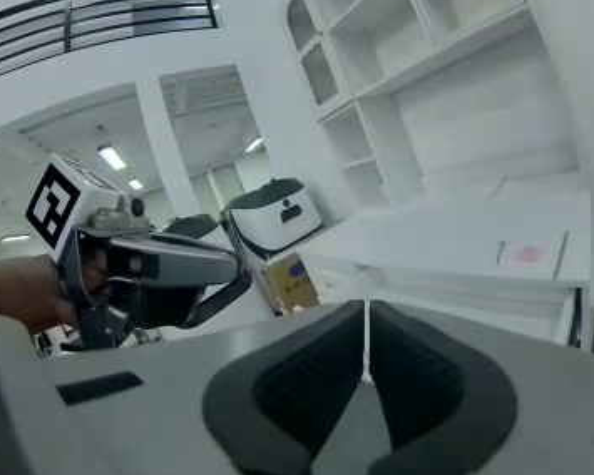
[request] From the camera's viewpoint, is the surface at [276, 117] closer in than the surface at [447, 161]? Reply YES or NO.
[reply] NO.
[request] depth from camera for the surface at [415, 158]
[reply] Approximately 1.043 m.
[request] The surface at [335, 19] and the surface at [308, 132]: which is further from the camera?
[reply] The surface at [308, 132].
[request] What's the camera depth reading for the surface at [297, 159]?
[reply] Approximately 1.979 m.
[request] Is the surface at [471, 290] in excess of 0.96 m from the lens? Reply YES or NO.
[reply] NO.
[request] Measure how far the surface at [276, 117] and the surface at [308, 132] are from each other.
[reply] Approximately 0.463 m.
